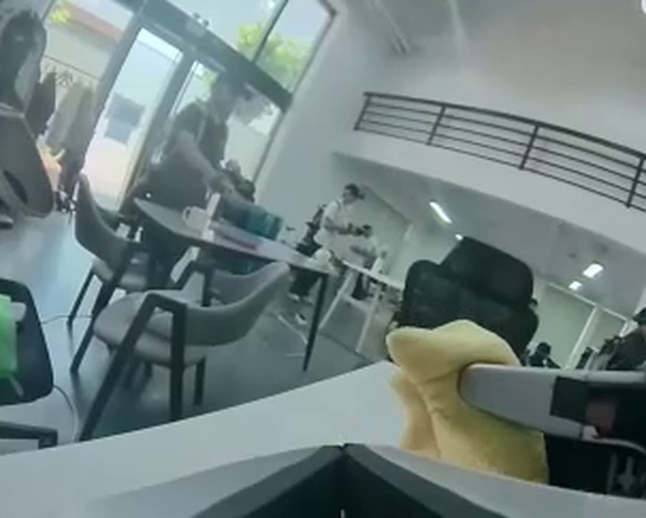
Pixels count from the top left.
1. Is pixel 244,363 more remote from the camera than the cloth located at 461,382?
yep
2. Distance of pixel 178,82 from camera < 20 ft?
yep
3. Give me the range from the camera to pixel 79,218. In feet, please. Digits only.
3.7
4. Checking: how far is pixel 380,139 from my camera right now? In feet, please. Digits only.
16.7
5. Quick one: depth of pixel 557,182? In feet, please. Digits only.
11.6
